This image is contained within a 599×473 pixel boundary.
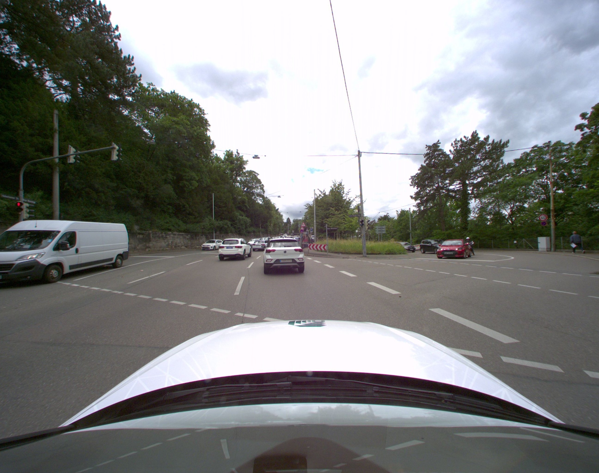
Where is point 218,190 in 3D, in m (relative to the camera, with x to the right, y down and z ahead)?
(-15.39, -8.07, 40.61)

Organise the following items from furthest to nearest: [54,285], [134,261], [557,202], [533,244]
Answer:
[533,244], [557,202], [134,261], [54,285]

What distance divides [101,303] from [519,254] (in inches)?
1037

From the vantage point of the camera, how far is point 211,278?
8.82 meters

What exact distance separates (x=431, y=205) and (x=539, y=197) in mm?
17277

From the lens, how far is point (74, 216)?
1667cm

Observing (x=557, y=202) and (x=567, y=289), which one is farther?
(x=557, y=202)

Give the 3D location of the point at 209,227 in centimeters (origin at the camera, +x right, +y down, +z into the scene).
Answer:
(-1482, -120, 3544)

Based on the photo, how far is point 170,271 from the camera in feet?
37.0

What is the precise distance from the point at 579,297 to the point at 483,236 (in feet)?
99.8

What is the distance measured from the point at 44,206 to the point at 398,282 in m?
20.8

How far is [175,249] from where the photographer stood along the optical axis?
28299 mm

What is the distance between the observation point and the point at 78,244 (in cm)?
925

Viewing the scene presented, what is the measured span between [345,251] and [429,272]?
39.9ft

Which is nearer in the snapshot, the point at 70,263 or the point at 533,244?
the point at 70,263

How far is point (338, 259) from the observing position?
16696mm

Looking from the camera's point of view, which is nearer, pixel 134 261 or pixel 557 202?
pixel 134 261

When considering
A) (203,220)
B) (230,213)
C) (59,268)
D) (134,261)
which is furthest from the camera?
(230,213)

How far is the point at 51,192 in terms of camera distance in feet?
59.5

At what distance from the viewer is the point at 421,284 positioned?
684cm

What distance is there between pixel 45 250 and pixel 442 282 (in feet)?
46.7

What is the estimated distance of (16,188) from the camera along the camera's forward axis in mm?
14935

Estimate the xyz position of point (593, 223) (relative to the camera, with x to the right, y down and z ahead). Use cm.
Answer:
(2527, -99, 1954)
